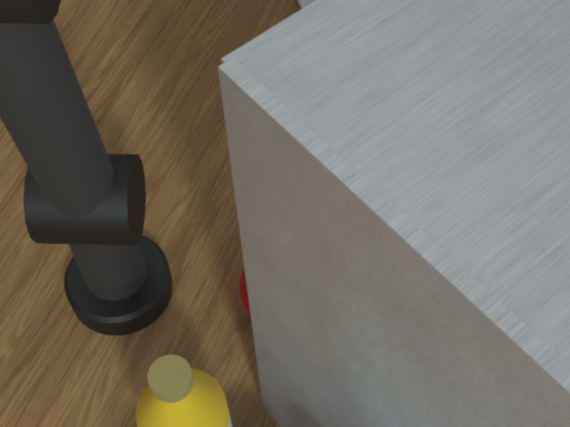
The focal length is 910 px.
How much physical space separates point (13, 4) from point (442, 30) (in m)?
0.23

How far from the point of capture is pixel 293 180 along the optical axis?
0.45 metres

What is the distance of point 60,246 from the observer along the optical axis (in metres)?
0.93

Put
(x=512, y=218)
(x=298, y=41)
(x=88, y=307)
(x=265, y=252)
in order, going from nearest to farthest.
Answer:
(x=512, y=218)
(x=298, y=41)
(x=265, y=252)
(x=88, y=307)

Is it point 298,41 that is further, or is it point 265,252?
point 265,252

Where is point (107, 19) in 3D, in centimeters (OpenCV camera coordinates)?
(-21.5, -23.6, 110.4)

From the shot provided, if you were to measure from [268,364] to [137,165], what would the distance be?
199mm

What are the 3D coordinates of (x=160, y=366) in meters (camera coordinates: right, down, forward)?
(-0.085, 0.105, 0.622)

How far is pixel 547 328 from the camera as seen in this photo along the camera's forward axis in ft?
1.20

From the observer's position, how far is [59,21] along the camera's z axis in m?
1.10

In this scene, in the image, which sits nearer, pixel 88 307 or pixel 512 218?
pixel 512 218

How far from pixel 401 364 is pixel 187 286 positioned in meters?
0.45

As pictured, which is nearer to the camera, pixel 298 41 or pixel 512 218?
pixel 512 218

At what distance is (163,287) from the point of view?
2.830 ft

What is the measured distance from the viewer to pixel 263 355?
713 mm

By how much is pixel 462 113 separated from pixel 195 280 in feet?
1.71

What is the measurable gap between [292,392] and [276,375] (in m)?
0.02

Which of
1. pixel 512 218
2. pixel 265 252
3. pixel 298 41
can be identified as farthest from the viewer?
pixel 265 252

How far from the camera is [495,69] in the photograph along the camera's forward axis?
441 millimetres

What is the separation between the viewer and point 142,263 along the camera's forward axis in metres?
0.85

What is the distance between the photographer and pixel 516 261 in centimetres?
38.2

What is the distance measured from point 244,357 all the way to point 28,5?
0.46m

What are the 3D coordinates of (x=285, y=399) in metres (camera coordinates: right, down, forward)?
(0.000, 0.152, 0.740)
